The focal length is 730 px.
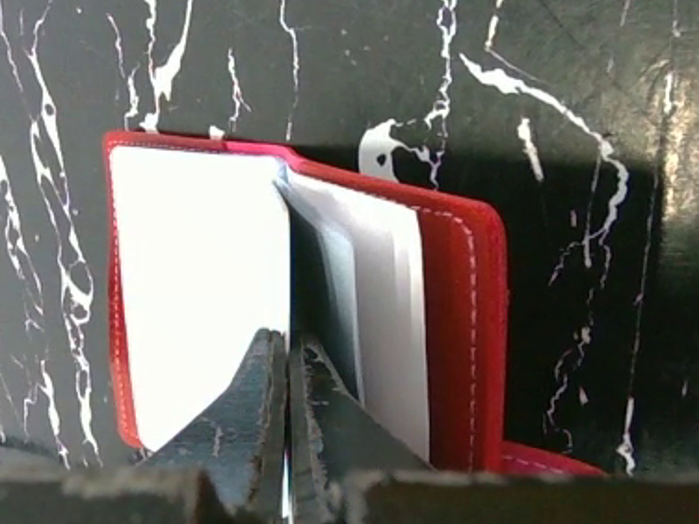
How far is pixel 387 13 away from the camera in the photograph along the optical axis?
0.145 m

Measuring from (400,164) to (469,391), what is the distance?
4.8cm

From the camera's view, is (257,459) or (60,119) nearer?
(257,459)

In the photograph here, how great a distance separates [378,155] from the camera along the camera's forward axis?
0.155 metres

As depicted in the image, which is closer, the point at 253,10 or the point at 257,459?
the point at 257,459

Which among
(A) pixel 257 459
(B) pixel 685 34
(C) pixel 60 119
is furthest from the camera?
(C) pixel 60 119

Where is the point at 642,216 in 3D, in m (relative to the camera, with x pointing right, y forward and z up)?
(0.047, 0.121, 0.007)

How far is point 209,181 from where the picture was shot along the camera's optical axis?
18.1 centimetres

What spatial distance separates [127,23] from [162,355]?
0.098 meters

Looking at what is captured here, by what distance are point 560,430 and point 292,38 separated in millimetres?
101

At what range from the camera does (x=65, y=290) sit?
0.905 ft

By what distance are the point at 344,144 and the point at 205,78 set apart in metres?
0.051

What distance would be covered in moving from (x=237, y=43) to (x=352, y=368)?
0.285 feet

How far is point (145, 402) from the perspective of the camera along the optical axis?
0.227 metres

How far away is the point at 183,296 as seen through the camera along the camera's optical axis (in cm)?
19.9

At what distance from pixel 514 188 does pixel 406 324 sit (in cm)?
3.2

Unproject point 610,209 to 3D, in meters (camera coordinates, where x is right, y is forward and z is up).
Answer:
(0.043, 0.124, 0.009)

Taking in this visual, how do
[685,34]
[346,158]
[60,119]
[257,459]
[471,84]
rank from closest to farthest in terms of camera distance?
[257,459], [685,34], [471,84], [346,158], [60,119]

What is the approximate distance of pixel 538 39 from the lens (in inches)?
4.94

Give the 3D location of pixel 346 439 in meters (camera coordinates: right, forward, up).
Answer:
(0.000, 0.089, -0.022)

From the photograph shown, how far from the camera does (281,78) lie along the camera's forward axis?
17.0cm

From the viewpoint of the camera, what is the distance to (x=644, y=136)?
11.8cm

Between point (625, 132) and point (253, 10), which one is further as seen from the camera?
point (253, 10)
